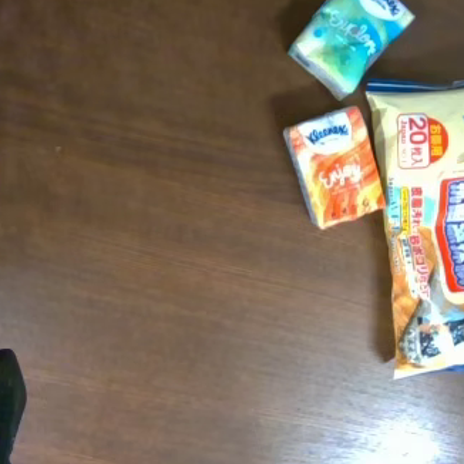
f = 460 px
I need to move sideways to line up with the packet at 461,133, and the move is 14.4 cm to the right.
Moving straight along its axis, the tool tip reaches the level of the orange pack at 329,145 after 22.7 cm.
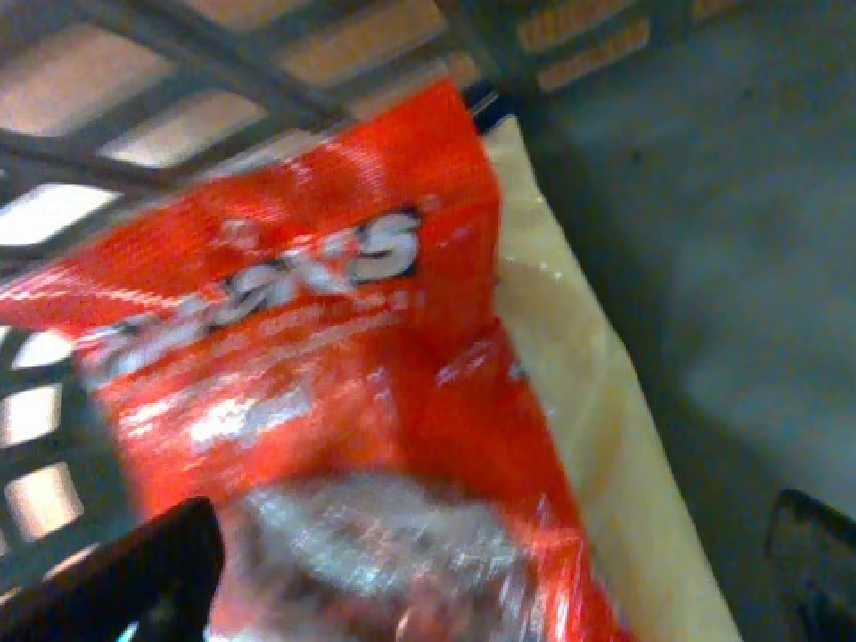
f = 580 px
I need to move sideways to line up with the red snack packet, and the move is 5.6 cm to the left.
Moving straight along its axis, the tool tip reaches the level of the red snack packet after 6.0 cm.
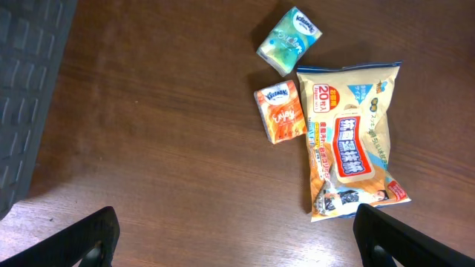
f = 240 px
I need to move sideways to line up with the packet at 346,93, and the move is 14.4 cm to the right.
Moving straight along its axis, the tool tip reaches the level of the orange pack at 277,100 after 22.8 cm.
